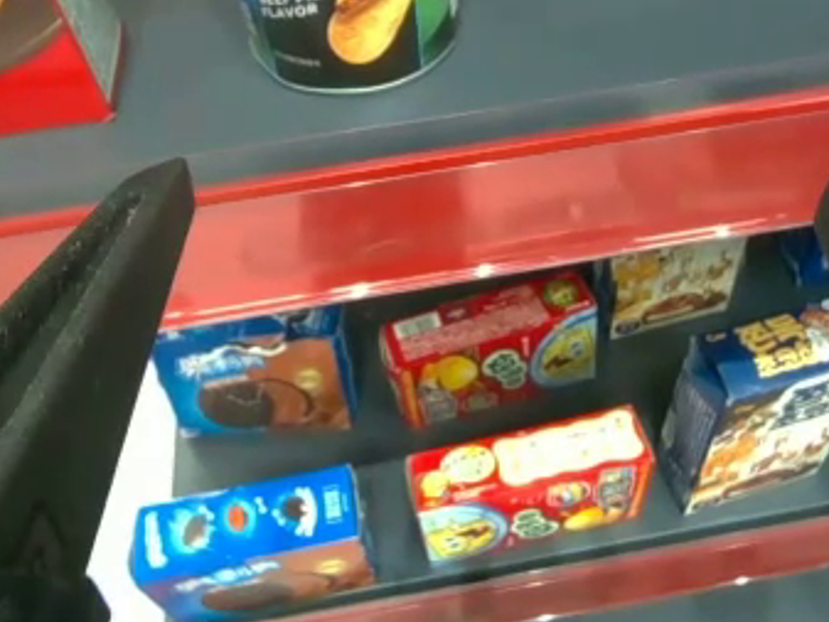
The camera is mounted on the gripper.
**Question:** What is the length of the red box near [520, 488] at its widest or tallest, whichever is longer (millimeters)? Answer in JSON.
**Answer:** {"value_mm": 141}

